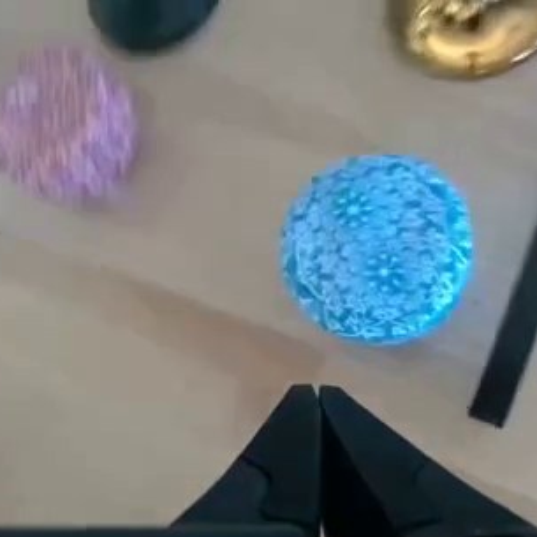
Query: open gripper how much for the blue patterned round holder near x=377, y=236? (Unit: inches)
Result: approx. 2.4 inches
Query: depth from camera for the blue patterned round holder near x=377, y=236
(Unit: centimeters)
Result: approx. 18.5 centimeters
